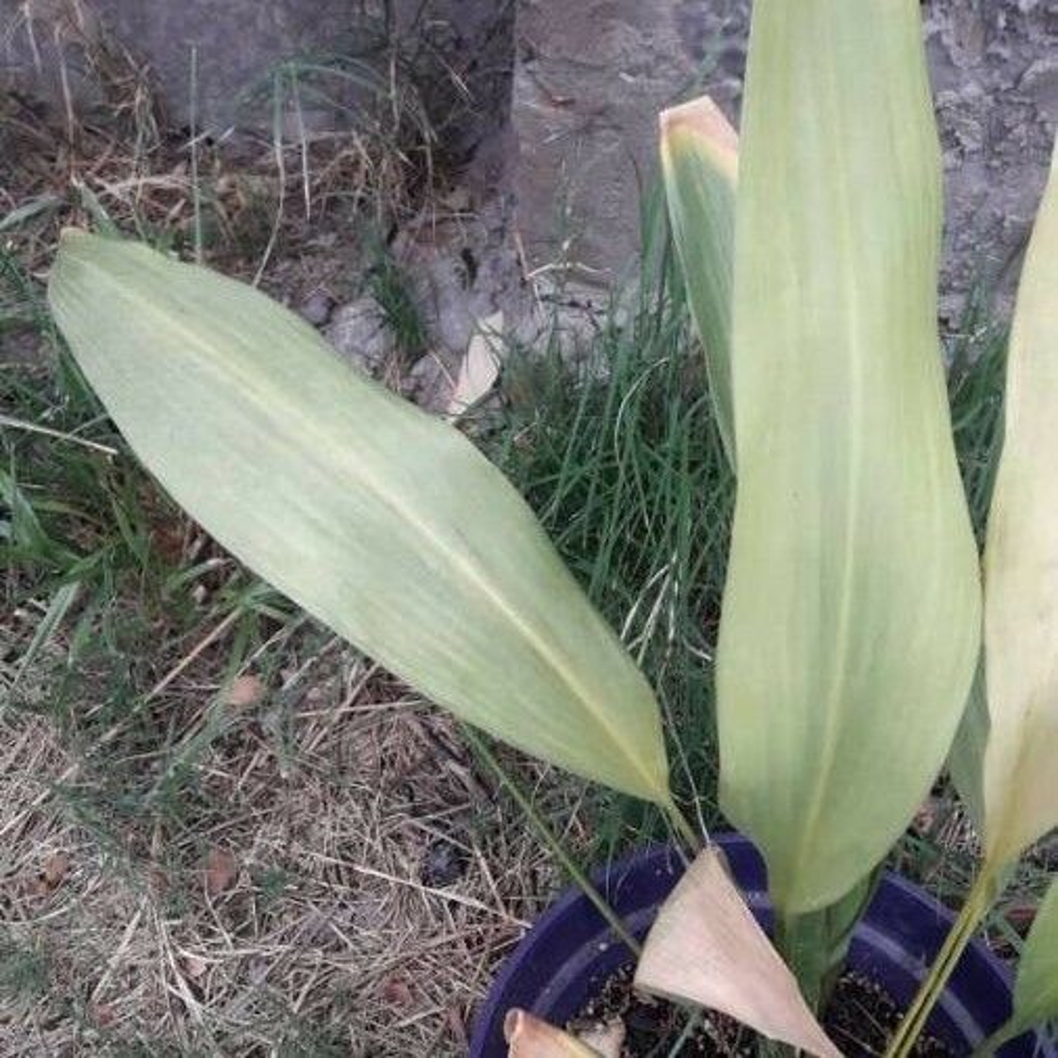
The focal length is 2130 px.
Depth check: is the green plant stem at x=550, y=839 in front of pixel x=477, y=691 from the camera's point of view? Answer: No
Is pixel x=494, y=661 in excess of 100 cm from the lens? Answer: No
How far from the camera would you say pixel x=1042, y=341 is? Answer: 69.4 cm
